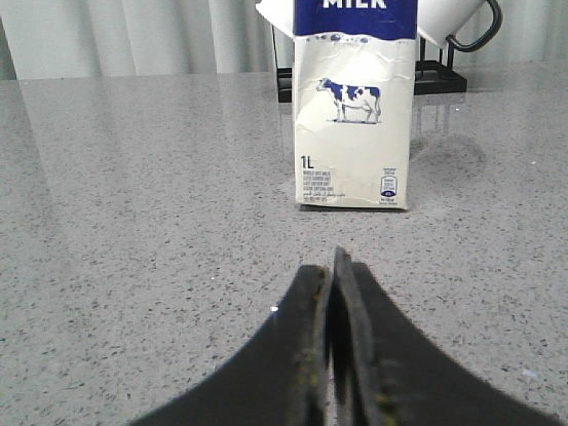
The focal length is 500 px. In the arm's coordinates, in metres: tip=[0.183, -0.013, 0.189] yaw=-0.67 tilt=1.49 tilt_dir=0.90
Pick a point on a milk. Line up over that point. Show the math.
Milk: pixel (353, 89)
Spot straight below the gripper: below the image
Error right in the image: about 0.018 m
Error up in the image: about 0.202 m
Image right, in the arm's axes = (cos(yaw), sin(yaw)) = (cos(-0.67), sin(-0.67)) = (0.784, -0.621)
Image up, in the arm's axes = (-sin(yaw), cos(yaw)) = (0.621, 0.784)
Move = error right * image right + error up * image up = 0.018 * (0.784, -0.621) + 0.202 * (0.621, 0.784) = (0.140, 0.147) m
New position = tip + move = (0.183, -0.013) + (0.140, 0.147) = (0.323, 0.134) m
Distance to move = sqrt(0.140^2 + 0.147^2) = 0.203 m
Already lined up (within 0.02 m)? 0.203 >= 0.02, so no
